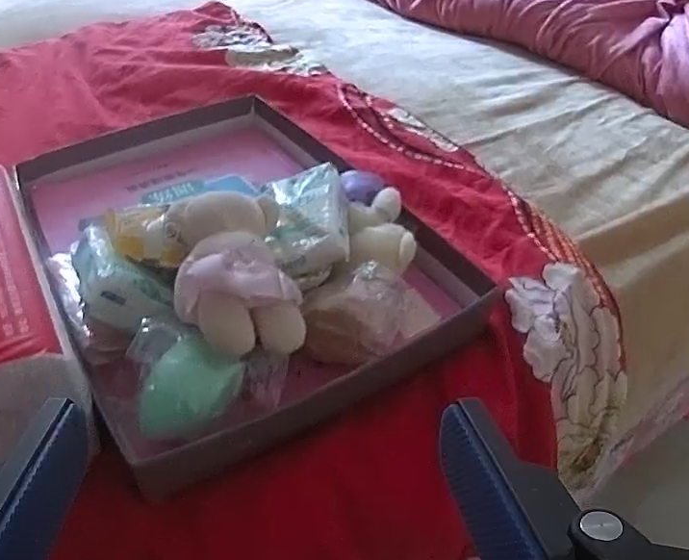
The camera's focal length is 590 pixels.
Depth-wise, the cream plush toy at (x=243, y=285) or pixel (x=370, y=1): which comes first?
cream plush toy at (x=243, y=285)

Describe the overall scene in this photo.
An open, shallow box filled with plush toys and plastic-wrapped packages sits on red fabric with a floral pattern. The fabric is spread over a bed with a cream sheet, and a bunched pink cover lies at the back. Two dark blue gripper jaws reach in from the bottom of the view.

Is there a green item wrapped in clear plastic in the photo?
Yes, a pale green item in clear plastic is there.

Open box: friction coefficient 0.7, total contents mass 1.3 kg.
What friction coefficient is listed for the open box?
The listed friction coefficient for the open box is 0.7.

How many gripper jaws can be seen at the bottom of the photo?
Two jaws.

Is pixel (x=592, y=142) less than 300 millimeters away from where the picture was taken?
no

